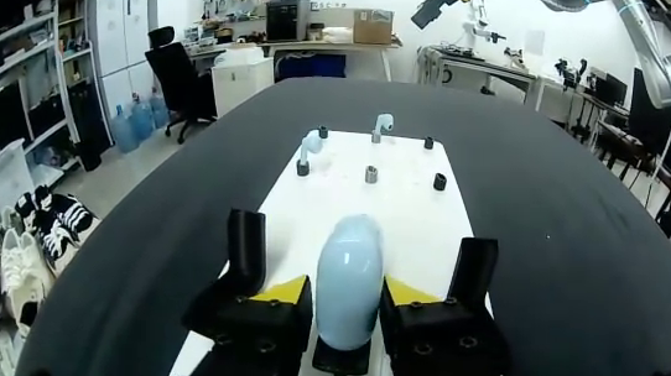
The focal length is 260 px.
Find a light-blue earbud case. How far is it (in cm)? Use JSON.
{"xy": [347, 282], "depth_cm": 8.4}
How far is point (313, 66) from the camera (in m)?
2.542
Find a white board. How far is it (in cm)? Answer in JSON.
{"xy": [406, 208], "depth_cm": 19.6}
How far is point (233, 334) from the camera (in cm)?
6.5
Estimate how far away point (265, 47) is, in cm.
234.2
